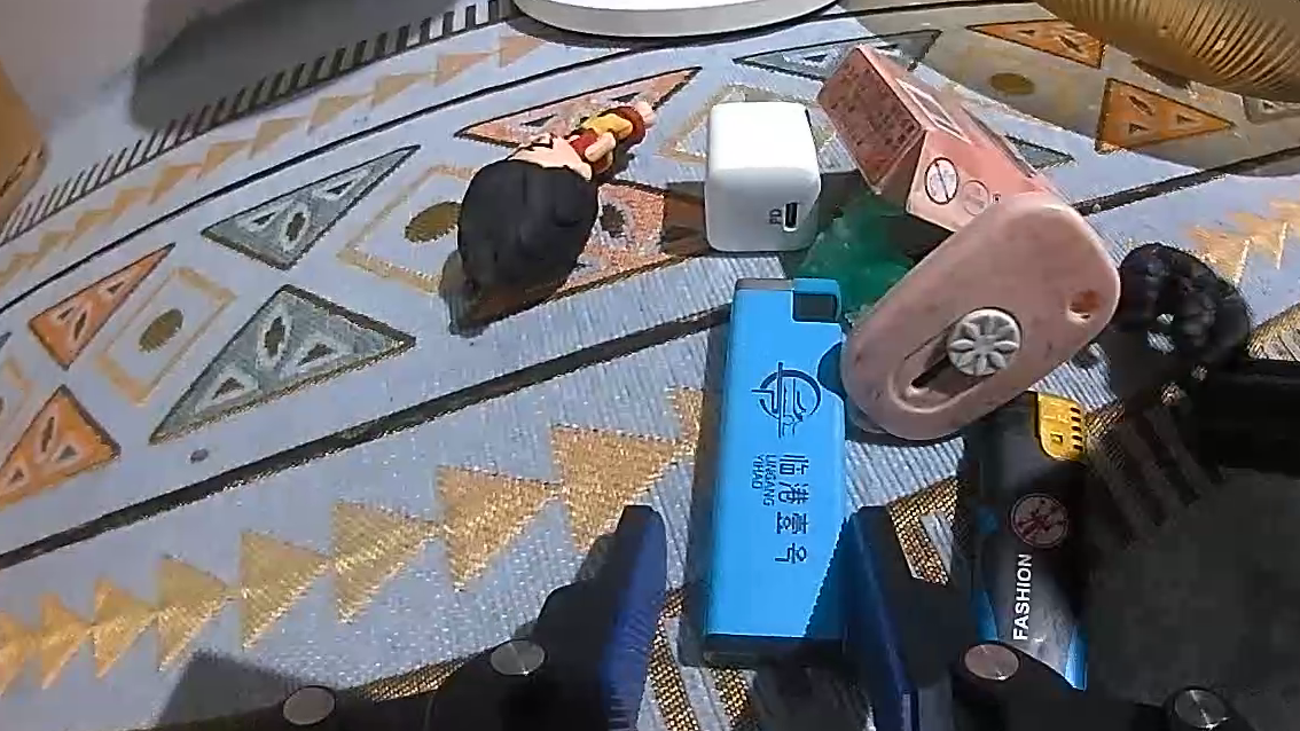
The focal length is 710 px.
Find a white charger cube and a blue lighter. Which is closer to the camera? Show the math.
White charger cube: at (760, 147), depth ≈ 15.9 cm
Blue lighter: at (780, 482), depth ≈ 12.3 cm
Comparison: 12.3 < 15.9
Closer to the camera: blue lighter
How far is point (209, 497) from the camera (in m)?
0.129
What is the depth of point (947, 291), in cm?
11.9
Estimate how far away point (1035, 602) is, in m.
0.109
